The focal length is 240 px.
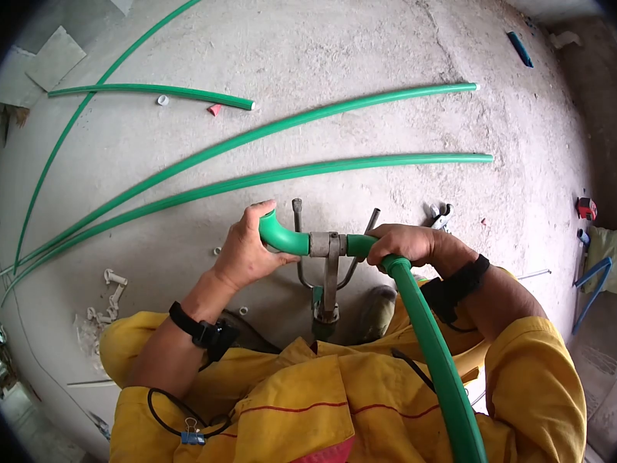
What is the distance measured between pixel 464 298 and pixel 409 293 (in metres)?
0.100

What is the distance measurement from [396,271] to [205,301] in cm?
26.0

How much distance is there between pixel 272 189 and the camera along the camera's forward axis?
0.555 m

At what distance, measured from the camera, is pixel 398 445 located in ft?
0.391

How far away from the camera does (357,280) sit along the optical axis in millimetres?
589

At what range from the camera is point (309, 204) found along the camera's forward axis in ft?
1.844

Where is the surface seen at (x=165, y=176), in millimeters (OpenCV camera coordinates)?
(-383, -149, 540)

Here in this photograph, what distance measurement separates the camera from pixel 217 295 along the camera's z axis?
30.1 centimetres

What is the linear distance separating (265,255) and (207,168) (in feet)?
1.111

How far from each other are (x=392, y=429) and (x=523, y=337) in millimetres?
183

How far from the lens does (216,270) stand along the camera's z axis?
0.320m

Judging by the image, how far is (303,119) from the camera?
1.747 feet

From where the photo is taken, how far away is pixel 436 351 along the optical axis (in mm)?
173

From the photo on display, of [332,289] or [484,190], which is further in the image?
[484,190]

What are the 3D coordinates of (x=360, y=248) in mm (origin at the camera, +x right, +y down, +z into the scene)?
(79, 26, 355)

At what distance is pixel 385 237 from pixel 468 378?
11.53 inches

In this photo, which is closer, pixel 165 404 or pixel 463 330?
pixel 165 404

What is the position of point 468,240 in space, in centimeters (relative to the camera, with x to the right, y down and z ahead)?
(46.5, 2.3, 57.8)

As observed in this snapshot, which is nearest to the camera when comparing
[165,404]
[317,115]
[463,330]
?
[165,404]

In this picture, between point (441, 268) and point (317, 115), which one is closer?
point (441, 268)

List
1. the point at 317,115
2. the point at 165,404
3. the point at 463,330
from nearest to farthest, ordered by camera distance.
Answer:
the point at 165,404 → the point at 463,330 → the point at 317,115

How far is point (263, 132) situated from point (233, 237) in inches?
13.15

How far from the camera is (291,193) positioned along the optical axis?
21.91 inches
